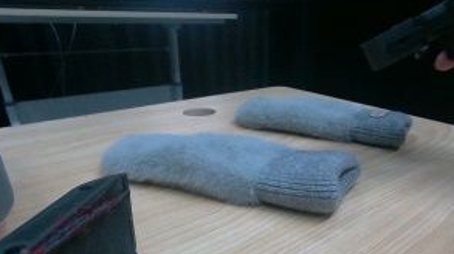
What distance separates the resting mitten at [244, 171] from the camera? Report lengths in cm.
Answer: Depth: 26.7 cm.
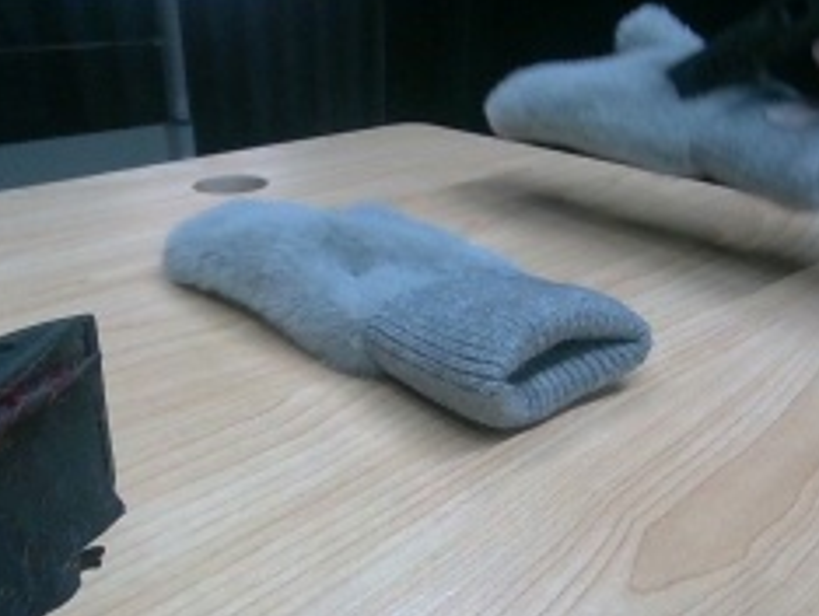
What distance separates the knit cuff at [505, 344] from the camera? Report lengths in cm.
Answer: Depth: 23.7 cm.
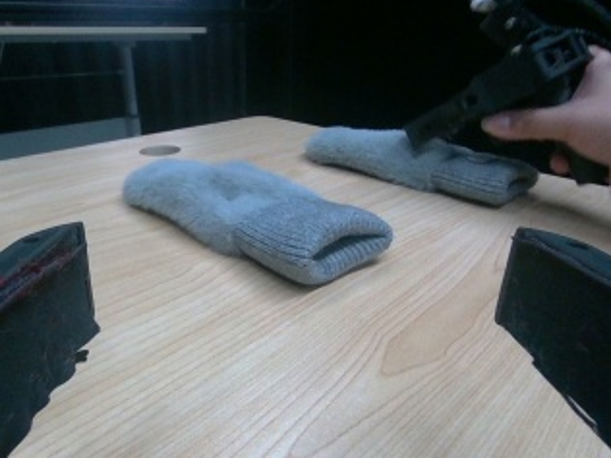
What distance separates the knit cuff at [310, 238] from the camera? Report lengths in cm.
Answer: Depth: 23.6 cm.
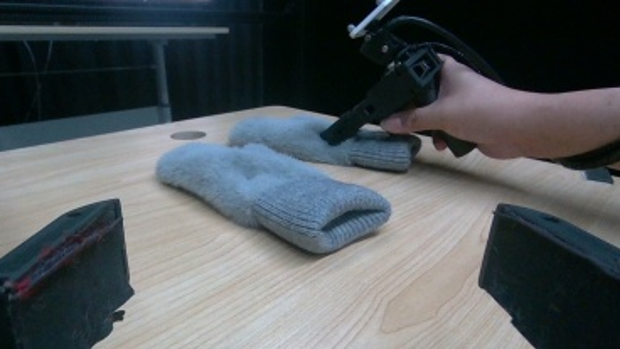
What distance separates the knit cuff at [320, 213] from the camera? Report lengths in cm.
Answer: Depth: 23.6 cm.
